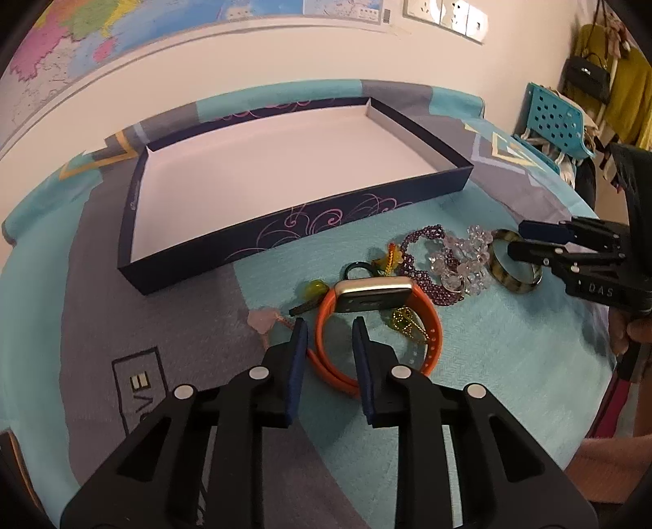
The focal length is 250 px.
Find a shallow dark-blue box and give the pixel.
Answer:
(138, 195)

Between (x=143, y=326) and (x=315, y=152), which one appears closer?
(x=143, y=326)

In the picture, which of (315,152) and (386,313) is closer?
(386,313)

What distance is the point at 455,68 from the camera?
1.197ft

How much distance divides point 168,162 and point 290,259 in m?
0.198

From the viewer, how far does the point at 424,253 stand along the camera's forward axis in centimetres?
16.9

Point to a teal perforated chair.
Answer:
(558, 118)

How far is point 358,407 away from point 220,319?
0.089m

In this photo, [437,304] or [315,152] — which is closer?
[437,304]

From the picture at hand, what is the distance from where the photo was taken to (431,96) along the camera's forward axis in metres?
0.386

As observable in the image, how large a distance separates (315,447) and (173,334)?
100 millimetres

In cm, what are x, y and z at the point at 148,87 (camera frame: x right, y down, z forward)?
(-23.6, -23.0, 20.2)

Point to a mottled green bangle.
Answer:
(513,280)

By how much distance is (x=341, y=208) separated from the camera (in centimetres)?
16.2

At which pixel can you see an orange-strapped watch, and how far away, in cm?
[428, 309], 12.5 cm

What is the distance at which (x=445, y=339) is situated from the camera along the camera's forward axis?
0.429 ft

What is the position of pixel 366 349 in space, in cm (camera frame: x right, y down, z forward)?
(1.5, 3.4, 9.2)

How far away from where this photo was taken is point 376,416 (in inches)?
2.48

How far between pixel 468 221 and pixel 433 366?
13.8cm

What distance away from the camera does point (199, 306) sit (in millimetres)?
135

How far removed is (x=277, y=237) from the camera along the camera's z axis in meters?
0.157

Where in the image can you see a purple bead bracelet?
(424, 243)

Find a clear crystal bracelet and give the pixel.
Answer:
(468, 260)
